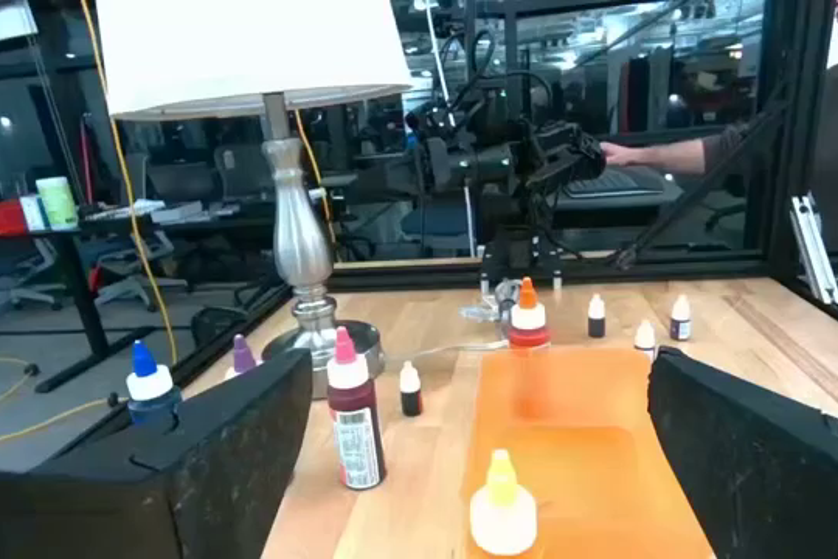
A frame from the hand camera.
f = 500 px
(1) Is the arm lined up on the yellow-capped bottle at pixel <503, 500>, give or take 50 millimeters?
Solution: no
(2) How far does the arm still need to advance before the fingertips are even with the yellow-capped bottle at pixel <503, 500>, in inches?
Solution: 2.4 inches
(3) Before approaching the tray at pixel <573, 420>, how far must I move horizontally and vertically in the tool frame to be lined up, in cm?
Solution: right: 10.1 centimeters; down: 18.9 centimeters
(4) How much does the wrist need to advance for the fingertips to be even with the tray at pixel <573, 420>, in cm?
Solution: 25.3 centimeters
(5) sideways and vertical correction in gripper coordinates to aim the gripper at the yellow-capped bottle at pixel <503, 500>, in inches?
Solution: right: 0.6 inches; down: 3.7 inches
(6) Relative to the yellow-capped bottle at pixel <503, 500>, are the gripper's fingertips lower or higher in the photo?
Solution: higher
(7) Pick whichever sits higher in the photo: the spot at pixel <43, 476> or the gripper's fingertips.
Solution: the gripper's fingertips
